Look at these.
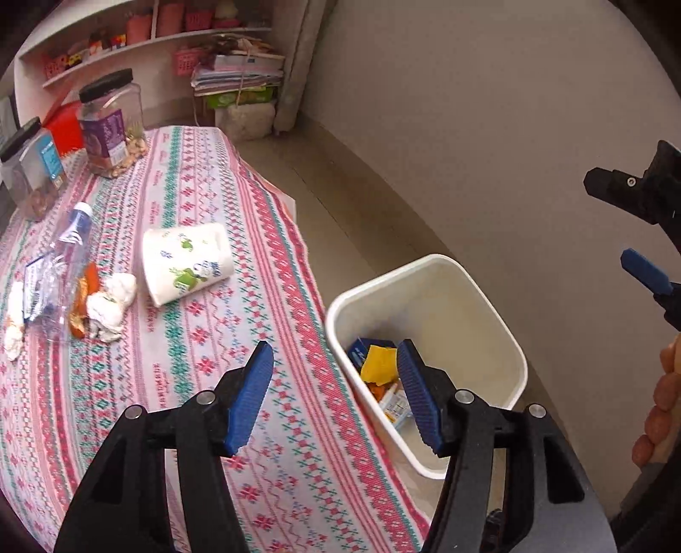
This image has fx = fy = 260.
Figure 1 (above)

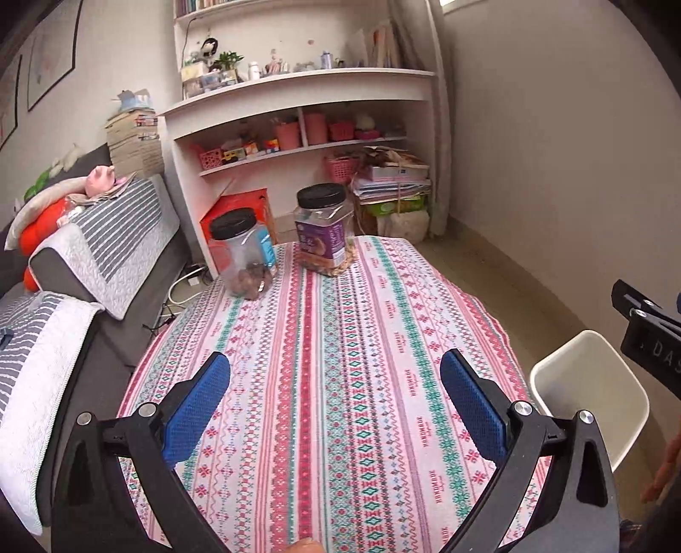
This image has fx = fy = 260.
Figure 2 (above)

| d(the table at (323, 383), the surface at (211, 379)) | 270 millimeters |
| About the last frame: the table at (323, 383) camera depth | 340 millimeters |
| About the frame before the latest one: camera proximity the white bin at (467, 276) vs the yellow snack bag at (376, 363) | the white bin |
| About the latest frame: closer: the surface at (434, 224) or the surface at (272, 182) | the surface at (434, 224) |
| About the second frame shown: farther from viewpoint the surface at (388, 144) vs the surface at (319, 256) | the surface at (388, 144) |
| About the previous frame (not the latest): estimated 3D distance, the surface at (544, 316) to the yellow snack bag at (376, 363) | 415 millimeters |
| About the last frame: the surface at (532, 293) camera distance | 719 millimeters |
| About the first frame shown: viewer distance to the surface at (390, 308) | 396 millimeters |
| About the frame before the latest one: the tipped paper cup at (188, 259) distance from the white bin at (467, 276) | 342 millimeters |
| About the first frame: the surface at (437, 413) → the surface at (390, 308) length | 331 millimeters |
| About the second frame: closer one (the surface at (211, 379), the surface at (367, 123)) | the surface at (211, 379) |
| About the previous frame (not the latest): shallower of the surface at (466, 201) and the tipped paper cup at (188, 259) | the tipped paper cup at (188, 259) |
